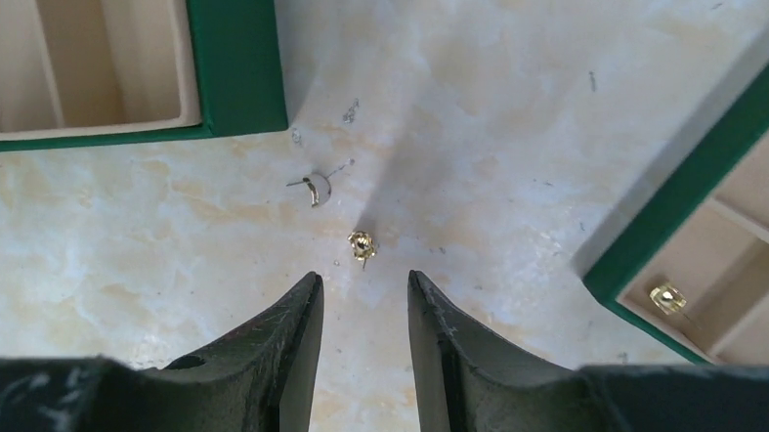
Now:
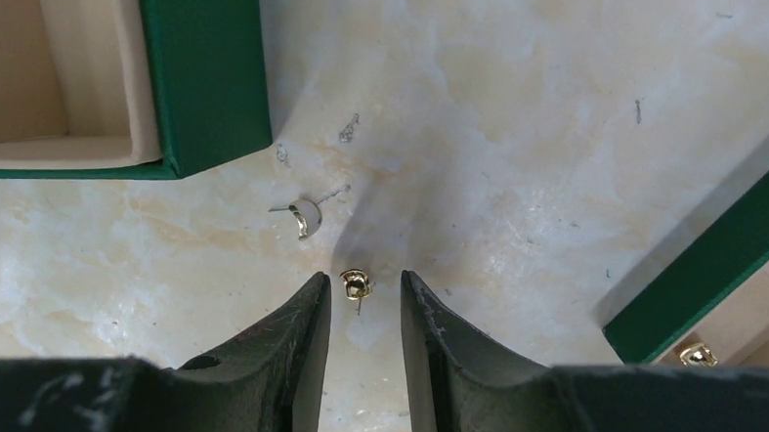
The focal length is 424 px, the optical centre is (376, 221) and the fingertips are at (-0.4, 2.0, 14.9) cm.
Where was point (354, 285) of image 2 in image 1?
[360, 246]
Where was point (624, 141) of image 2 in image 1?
[584, 107]
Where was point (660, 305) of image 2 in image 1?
[626, 249]
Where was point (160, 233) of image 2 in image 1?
[197, 210]
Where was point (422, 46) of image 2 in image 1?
[408, 39]
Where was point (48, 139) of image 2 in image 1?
[110, 125]
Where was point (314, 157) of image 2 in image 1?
[323, 138]
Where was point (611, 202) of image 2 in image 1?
[578, 162]
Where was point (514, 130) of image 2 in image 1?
[489, 104]
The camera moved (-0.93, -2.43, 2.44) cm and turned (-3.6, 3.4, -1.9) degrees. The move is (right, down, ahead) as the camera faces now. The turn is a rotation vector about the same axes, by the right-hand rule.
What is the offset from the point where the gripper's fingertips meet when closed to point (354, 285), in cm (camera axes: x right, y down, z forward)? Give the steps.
Match in image 1: (360, 246)
Lens distortion: small
With the camera's turn undone = (360, 246) rotated by (3.6, -3.4, 1.9) degrees = (334, 218)
Parallax in y = 218 - 285 = -67 px
Pixels from centre = 218 - 221 = -3 px
Depth = (focal length · move down - pixels from centre · move ahead) / parallax = (424 · (-2.43) - (-3) · 2.44) / (-67) = (-1030.32 - (-7.32)) / (-67) = -1023 / (-67) = 15.3 cm
Right of the camera = (x - centre x) · depth / focal length = (354 - 376) · 15.3 / 424 = -0.8 cm
Down from the camera = (y - centre y) · depth / focal length = (285 - 221) · 15.3 / 424 = 2.3 cm
From the fingertips = (right, down, depth) - fingertips = (-0.8, 2.3, 15.3) - (-0.4, 2.0, 14.9) = (-0.4, 0.3, 0.4) cm
Would closing now pinch that exact spot? yes
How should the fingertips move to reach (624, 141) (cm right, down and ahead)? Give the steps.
Match in image 1: (584, 107)
Lens distortion: small
With the camera's turn undone = (584, 107) rotated by (3.6, -3.4, 1.9) degrees = (561, 88)
Parallax in x = 561 - 624 = -63 px
Pixels from centre = 561 - 376 = 185 px
Depth = (focal length · move right - pixels from centre · move ahead) / parallax = (424 · (-0.93) - 185 · 2.44) / (-63) = (-394.32 - 451.4) / (-63) = -845.72 / (-63) = 13.4 cm
Right of the camera = (x - centre x) · depth / focal length = (624 - 376) · 13.4 / 424 = 7.8 cm
Down from the camera = (y - centre y) · depth / focal length = (141 - 221) · 13.4 / 424 = -2.5 cm
From the fingertips = (right, down, depth) - fingertips = (7.8, -2.5, 13.4) - (-0.4, 2.0, 14.9) = (8.2, -4.5, -1.5) cm
Would closing now pinch that exact spot? no
